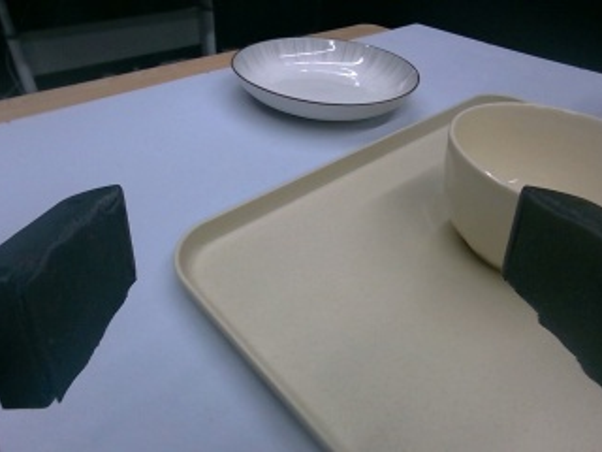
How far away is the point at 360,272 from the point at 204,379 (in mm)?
102

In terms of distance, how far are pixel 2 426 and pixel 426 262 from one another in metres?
0.215

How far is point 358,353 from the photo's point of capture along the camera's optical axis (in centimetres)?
19.0

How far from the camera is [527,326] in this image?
21.0 centimetres

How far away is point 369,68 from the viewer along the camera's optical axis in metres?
0.445

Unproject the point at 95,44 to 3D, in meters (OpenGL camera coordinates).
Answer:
(-0.792, 0.698, -1.537)

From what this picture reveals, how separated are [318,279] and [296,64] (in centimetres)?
30.5

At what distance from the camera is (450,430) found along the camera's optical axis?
16.6 cm

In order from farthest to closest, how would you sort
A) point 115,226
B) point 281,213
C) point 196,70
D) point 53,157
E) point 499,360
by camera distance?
point 196,70
point 53,157
point 281,213
point 499,360
point 115,226

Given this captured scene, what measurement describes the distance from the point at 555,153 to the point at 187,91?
0.327 m

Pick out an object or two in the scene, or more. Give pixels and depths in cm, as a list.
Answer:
- bowl (569, 159): 26.9 cm
- tray (343, 311): 20.8 cm
- plate (326, 78): 44.4 cm

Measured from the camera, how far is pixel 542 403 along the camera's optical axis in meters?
0.178

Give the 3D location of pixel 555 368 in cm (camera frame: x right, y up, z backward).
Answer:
(11.9, -6.6, -19.3)

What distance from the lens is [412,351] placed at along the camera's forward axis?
0.193m

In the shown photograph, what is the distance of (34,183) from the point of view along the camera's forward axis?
10.81 inches

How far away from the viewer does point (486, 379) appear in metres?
0.185

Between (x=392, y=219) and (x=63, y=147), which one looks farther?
(x=63, y=147)

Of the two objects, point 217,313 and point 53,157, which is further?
point 53,157
